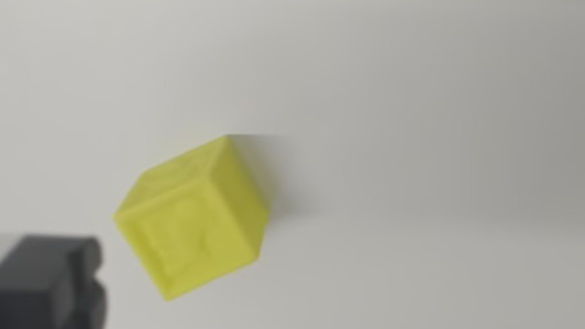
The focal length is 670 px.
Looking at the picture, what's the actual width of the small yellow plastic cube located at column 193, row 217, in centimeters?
7.2 cm.
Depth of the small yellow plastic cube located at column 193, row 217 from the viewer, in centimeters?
34.2 cm.
